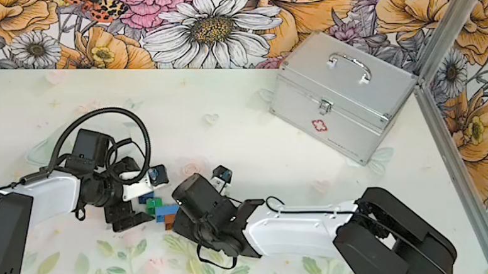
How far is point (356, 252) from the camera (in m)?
0.511
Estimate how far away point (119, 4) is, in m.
1.112
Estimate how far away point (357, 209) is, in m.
0.558
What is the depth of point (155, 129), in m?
1.132
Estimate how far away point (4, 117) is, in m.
1.147
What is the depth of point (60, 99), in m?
1.189
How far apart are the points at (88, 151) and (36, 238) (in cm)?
26.8
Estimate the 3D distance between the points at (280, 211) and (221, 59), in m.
0.667
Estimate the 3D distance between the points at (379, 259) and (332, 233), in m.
0.058
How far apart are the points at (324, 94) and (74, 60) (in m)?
0.635
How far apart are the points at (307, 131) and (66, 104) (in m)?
0.583
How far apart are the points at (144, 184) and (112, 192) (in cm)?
5.9
